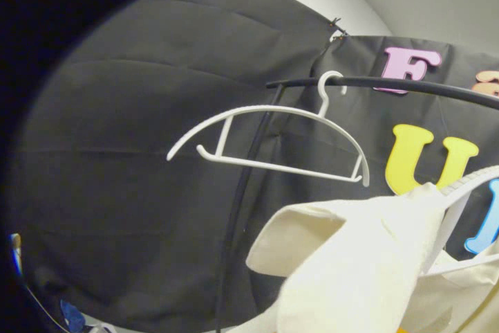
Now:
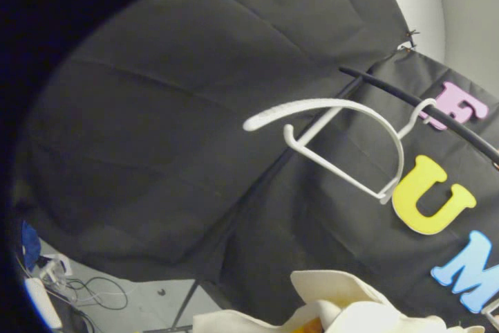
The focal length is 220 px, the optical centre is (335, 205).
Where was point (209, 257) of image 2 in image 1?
[241, 300]
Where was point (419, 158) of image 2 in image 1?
[397, 128]
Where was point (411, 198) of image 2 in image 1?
[406, 170]
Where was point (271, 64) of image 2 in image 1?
[209, 101]
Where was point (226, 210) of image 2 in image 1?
[236, 249]
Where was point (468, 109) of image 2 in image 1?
[420, 63]
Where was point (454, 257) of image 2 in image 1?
[484, 219]
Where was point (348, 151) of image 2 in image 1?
[326, 152]
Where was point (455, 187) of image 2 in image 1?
[448, 141]
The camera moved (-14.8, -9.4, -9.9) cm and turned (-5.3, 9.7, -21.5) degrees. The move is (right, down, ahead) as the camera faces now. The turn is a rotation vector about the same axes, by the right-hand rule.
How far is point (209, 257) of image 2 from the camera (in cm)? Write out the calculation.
Match in image 1: (241, 300)
Lens distortion: too large to triangulate
Depth ≈ 109.7 cm
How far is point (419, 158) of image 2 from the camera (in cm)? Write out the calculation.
Match in image 1: (397, 128)
Lens distortion: too large to triangulate
Depth ≈ 93.4 cm
